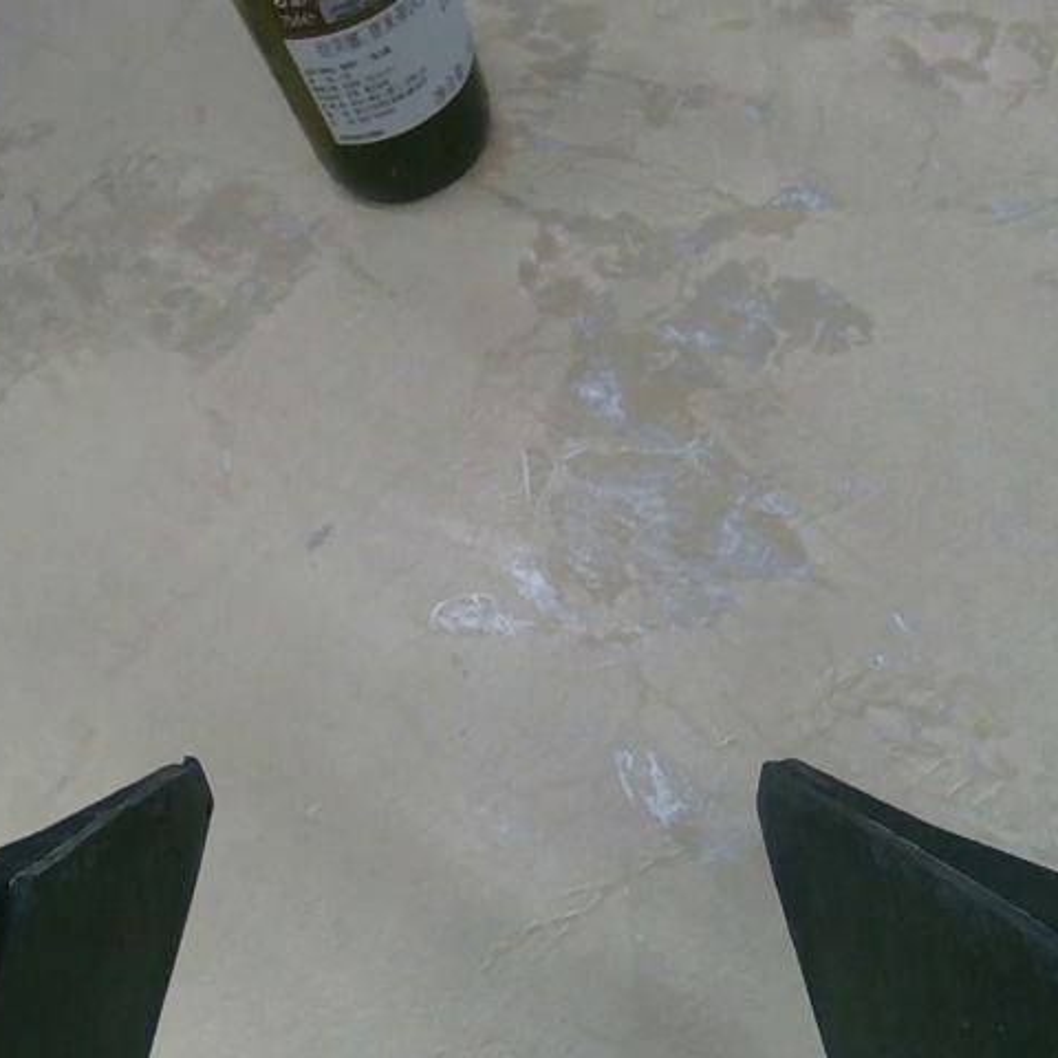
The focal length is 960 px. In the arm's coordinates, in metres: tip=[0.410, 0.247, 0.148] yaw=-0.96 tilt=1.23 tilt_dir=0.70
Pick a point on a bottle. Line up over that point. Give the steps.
Bottle: pixel (366, 56)
Spot straight below the gripper: (607, 890)
Offset right in the image ≈ -0.052 m
Offset up in the image ≈ 0.256 m
Image right, in the arm's axes = (cos(yaw), sin(yaw)) = (cos(-0.96), sin(-0.96)) = (0.574, -0.819)
Image up, in the arm's axes = (-sin(yaw), cos(yaw)) = (0.819, 0.574)
Move = offset right · image right + offset up · image up = -0.052 · (0.574, -0.819) + 0.256 · (0.819, 0.574) = (0.180, 0.190) m
Target = tip + move = (0.410, 0.247) + (0.180, 0.190) = (0.590, 0.437) m
Length of the move = √(0.180² + 0.190²) = 0.262 m
Lined up before moving (within 0.02 m)? 0.262 ≥ 0.02, so no
